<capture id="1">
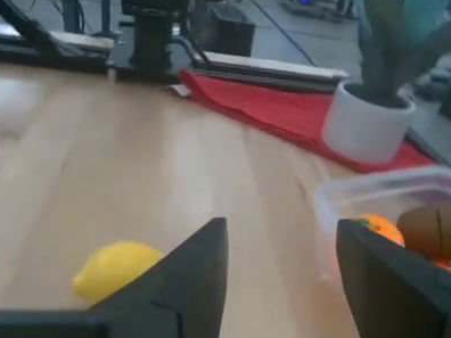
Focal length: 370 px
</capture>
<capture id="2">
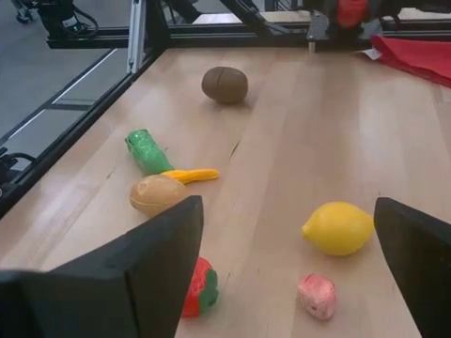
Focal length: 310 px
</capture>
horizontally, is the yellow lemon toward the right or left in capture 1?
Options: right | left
left
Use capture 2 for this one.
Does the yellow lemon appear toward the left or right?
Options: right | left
right
